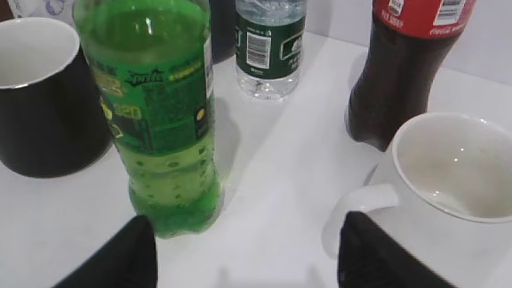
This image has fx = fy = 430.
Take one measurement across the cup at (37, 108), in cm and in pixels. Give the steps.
True size ≈ 11.5 cm
Endpoints: (6, 21), (62, 175)
Size in the image = √((62 - 6)² + (175 - 21)²) = 164 px
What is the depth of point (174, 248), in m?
0.28
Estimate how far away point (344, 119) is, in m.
0.36
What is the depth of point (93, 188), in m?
0.31
